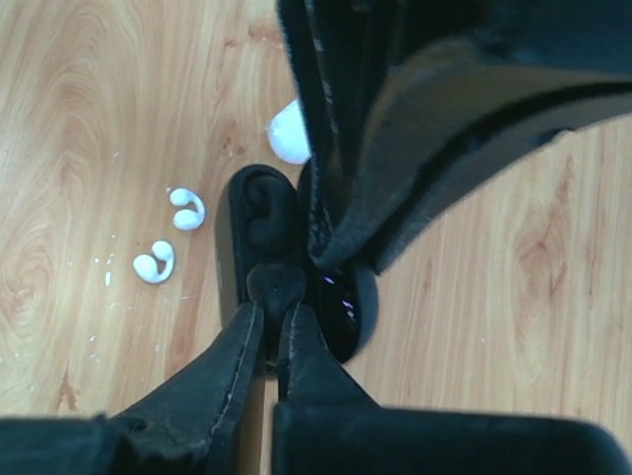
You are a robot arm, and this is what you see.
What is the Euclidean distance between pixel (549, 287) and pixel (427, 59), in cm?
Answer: 46.1 cm.
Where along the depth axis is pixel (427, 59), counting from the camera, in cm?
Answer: 7.1 cm.
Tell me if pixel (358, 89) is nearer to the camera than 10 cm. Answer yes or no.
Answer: No.
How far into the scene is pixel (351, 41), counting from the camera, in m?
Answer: 0.123 m.
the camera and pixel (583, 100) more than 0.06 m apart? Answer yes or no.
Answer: Yes.
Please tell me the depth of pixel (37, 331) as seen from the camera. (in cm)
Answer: 33.5 cm.
